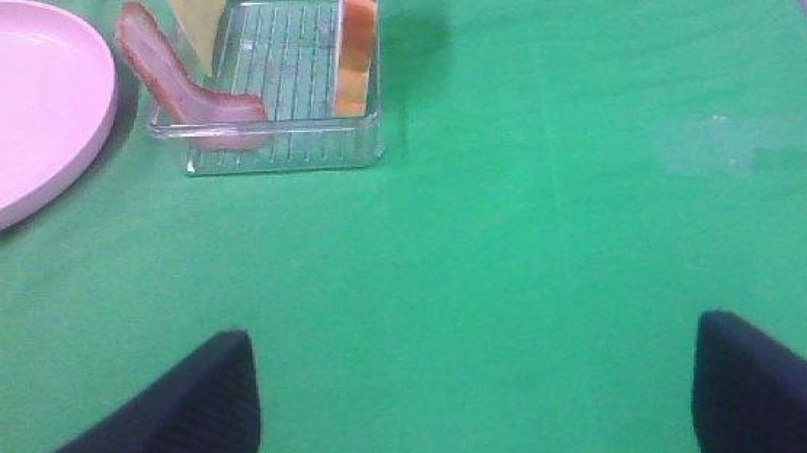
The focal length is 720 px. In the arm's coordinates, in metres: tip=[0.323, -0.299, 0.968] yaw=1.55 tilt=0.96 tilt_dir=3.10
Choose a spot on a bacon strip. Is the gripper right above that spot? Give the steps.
Bacon strip: pixel (192, 103)
Spot straight below the gripper: below the image
Offset right in the image: about -0.153 m
Offset up in the image: about 0.252 m
Image right, in the arm's axes = (cos(yaw), sin(yaw)) = (cos(1.55), sin(1.55)) = (0.021, 1.000)
Image up, in the arm's axes = (-sin(yaw), cos(yaw)) = (-1.000, 0.021)
Move = offset right * image right + offset up * image up = -0.153 * (0.021, 1.000) + 0.252 * (-1.000, 0.021) = (-0.255, -0.148) m
Target = tip + move = (0.323, -0.299) + (-0.255, -0.148) = (0.068, -0.447) m
Distance to move = sqrt((-0.255)^2 + (-0.148)^2) = 0.295 m
Lined up (within 0.02 m)? 0.295 >= 0.02, so no
